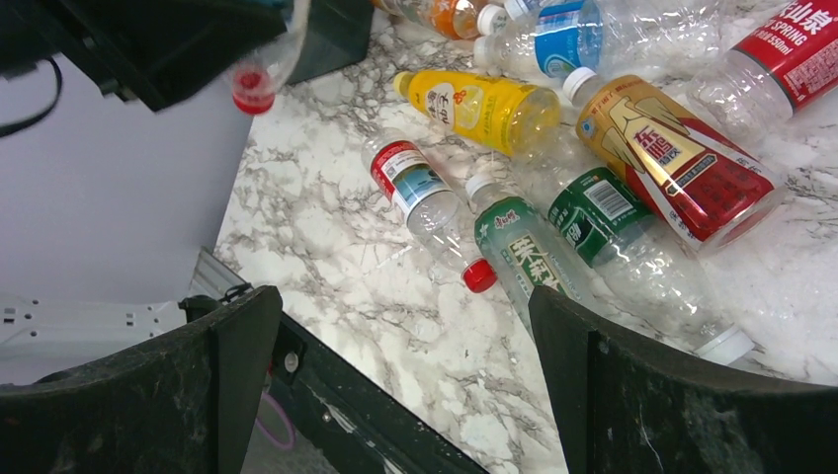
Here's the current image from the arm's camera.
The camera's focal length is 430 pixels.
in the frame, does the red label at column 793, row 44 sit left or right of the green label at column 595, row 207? right
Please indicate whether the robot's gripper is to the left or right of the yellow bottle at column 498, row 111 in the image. left
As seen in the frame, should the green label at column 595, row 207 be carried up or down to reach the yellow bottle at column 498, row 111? up
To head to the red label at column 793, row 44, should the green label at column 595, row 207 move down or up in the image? up
